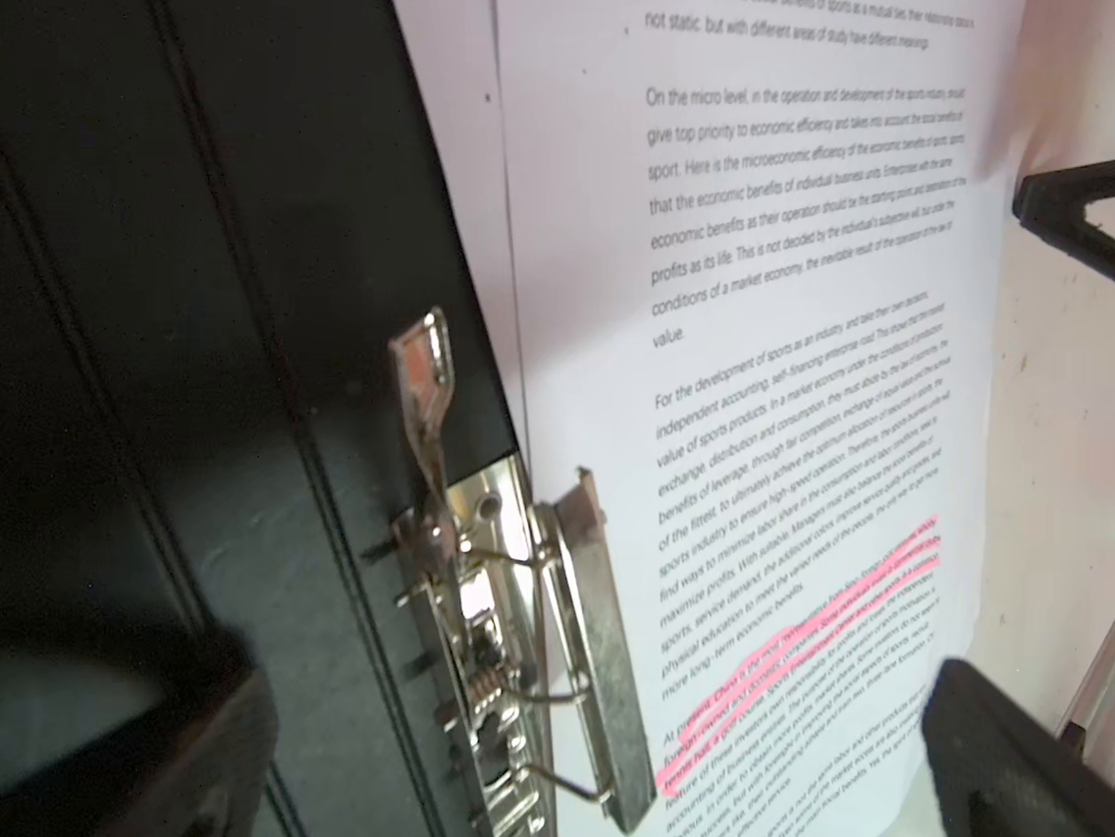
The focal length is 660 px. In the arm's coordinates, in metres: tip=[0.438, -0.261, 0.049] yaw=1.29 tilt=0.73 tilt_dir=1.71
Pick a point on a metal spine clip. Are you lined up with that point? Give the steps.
Metal spine clip: at (494, 550)
Going straight down, the gripper lands at: (473, 616)
Offset right in the picture ≈ 0.006 m
Offset up in the picture ≈ 0.008 m
Picture right, in the arm's axes = (cos(yaw), sin(yaw)) = (cos(1.29), sin(1.29)) = (0.277, 0.961)
Picture up, in the arm's axes = (-sin(yaw), cos(yaw)) = (-0.961, 0.277)
Move = offset right · picture right + offset up · picture up = 0.006 · (0.277, 0.961) + 0.008 · (-0.961, 0.277) = (-0.006, 0.008) m
Goal = tip + move = (0.438, -0.261) + (-0.006, 0.008) = (0.432, -0.253) m
Length of the move = √((-0.006)² + 0.008²) = 0.010 m
Lined up (within 0.02 m)? 0.010 < 0.02, so yes
